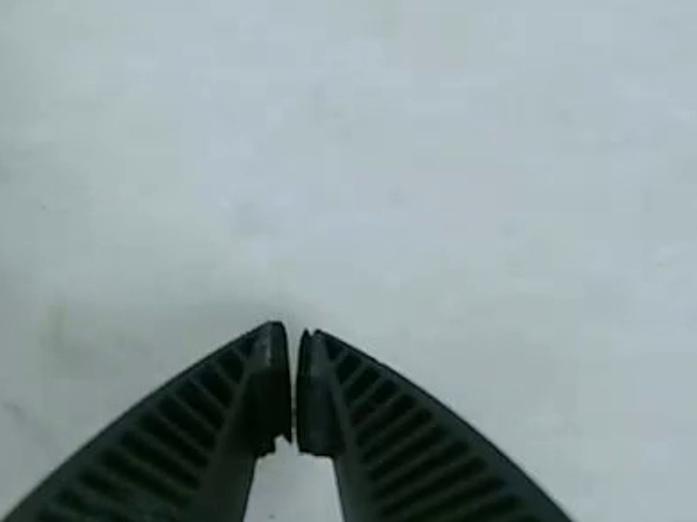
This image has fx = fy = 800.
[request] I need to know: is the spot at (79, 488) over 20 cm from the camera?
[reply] No
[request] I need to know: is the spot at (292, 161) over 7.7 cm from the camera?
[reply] Yes
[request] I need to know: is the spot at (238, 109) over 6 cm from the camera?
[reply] Yes
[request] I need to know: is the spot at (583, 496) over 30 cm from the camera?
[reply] No
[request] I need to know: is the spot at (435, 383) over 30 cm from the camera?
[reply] No
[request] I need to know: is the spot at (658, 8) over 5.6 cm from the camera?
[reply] Yes
